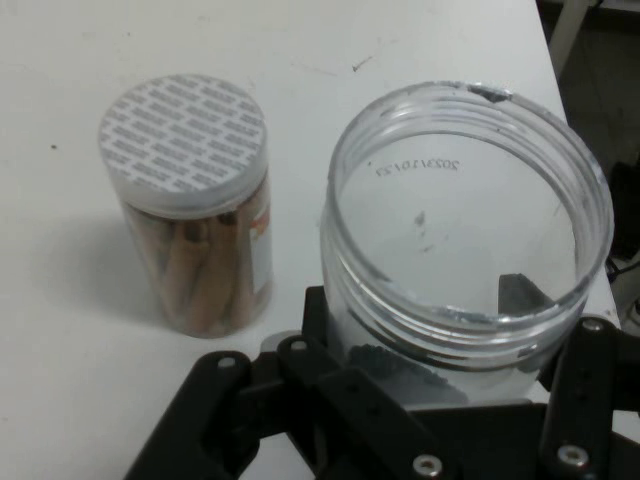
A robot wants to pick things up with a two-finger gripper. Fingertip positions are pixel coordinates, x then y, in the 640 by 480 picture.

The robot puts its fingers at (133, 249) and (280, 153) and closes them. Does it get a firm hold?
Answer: Yes

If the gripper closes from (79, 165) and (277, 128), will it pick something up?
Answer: Yes

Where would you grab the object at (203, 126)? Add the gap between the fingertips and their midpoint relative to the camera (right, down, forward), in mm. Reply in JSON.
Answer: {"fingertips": [[88, 196], [291, 164]], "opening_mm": 86, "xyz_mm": [-54, -25, 258]}

